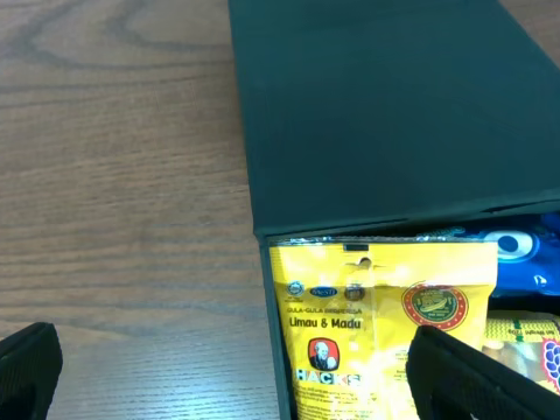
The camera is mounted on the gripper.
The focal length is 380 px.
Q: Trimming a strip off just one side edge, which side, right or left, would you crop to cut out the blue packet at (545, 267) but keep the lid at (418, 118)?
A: Right.
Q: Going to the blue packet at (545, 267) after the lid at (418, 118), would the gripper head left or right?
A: Right.
